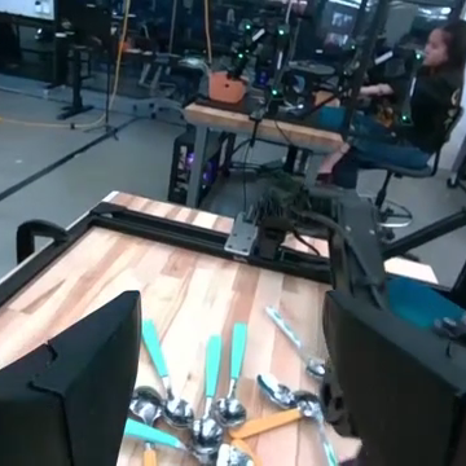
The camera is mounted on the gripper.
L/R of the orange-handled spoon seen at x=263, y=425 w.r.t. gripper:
right
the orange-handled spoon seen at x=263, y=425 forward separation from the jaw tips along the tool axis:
296 millimetres
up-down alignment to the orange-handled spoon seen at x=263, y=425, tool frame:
down 327 millimetres
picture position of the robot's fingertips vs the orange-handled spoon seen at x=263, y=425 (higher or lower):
higher
